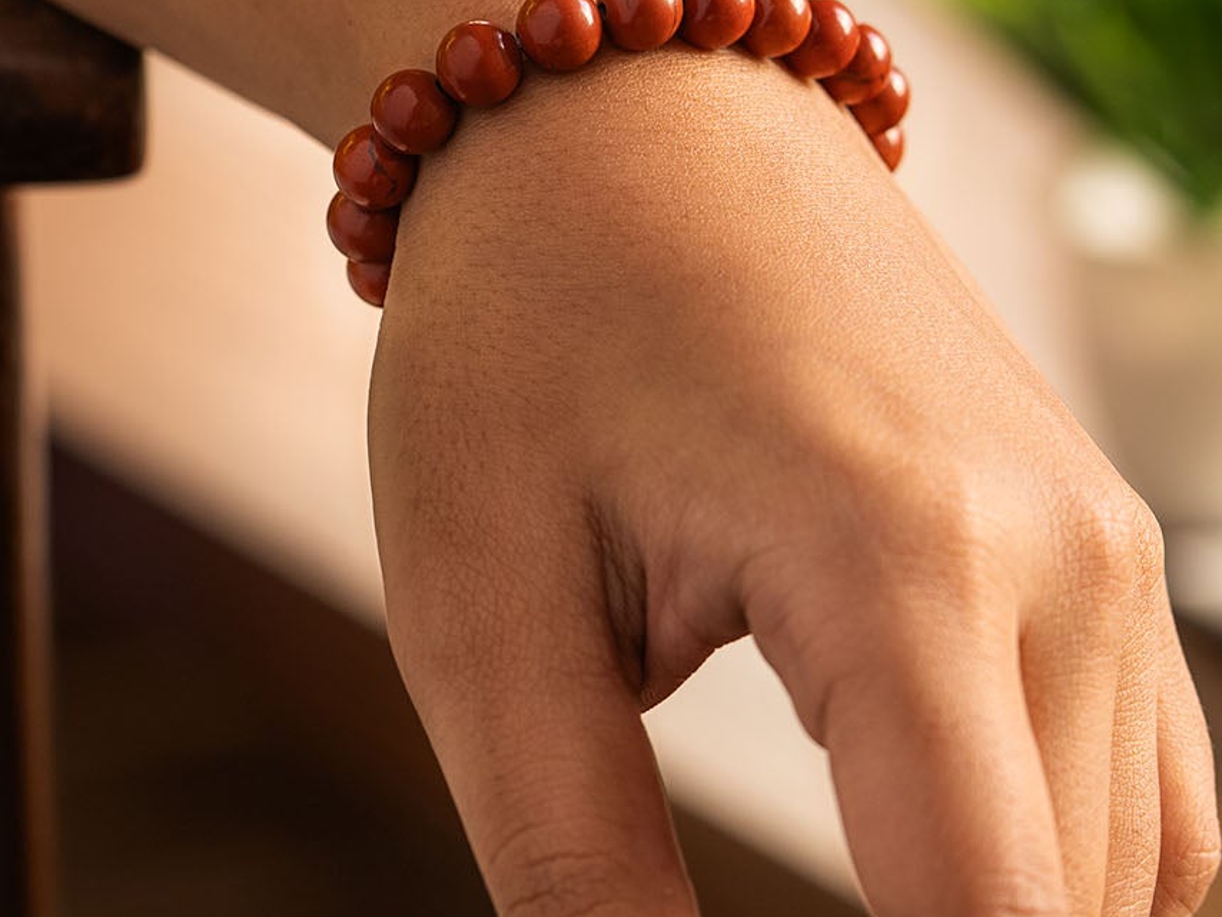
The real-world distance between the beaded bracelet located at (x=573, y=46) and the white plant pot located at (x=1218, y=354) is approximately 381 millimetres.
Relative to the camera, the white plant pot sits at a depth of 733 millimetres.
